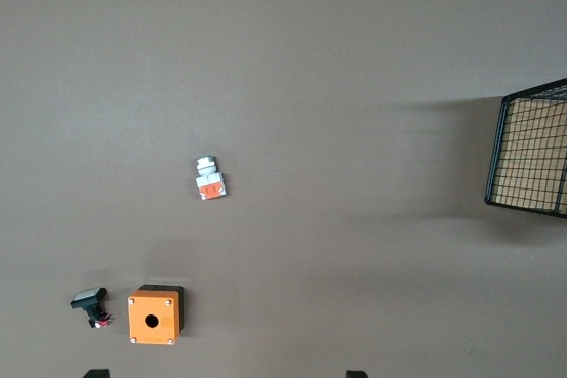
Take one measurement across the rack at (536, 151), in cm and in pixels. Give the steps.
Actual size ≈ 16.6 cm
Edges: (530, 88), (530, 211)
Size in the image = 211 - 88 = 123 px
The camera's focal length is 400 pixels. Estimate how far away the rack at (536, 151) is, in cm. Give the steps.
Distance = focal length · actual size / size in the image = 400 · 16.6 / 123 = 54.0 cm
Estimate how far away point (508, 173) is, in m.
0.576
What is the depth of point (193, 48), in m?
0.588
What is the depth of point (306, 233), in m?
0.634
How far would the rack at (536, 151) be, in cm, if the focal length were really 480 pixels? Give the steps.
Distance = focal length · actual size / size in the image = 480 · 16.6 / 123 = 64.8 cm
